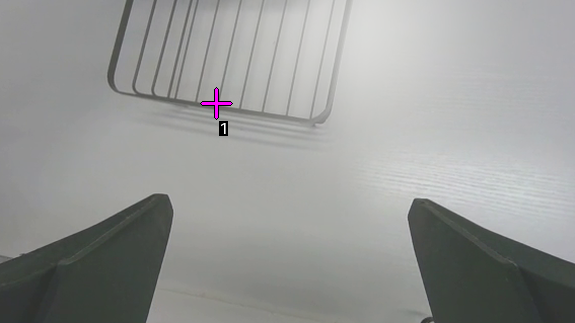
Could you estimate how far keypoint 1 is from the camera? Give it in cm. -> 51.4
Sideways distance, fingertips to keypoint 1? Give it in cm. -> left 9.5
